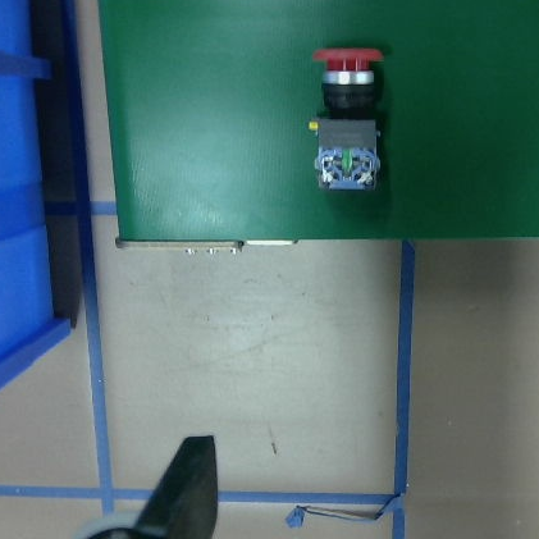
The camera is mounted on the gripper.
The separation between the fingertips and the blue bin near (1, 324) measures 329 millimetres.
